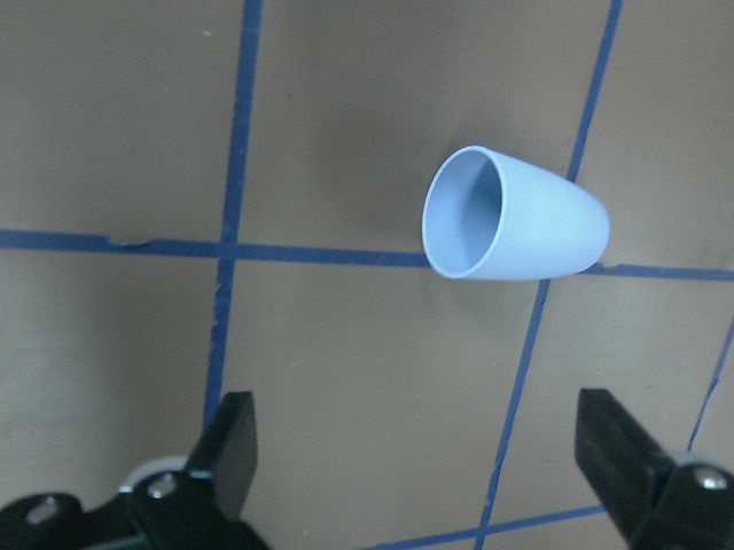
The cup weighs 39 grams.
(1) Would you say the cup at (517, 214) or the surface at (416, 146) is farther from the camera?
Solution: The surface at (416, 146)
(2) Is the surface at (654, 418) more in the foreground than the surface at (368, 383)? Write 1 for yes and 0 for no.
Solution: 0
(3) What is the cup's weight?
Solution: 39 grams
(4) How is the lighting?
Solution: Somewhat dim
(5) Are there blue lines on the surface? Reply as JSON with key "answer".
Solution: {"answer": "yes"}
(6) Could you check which is nearer to the camera, the surface at (100, 473) or the surface at (552, 377)?
Solution: The surface at (100, 473)
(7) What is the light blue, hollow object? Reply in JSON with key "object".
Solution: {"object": "cup"}
(8) In this photo, does the surface at (687, 432) lie less than 1000 mm from the point the shot was taken from? Write 1 for yes and 0 for no.
Solution: 1
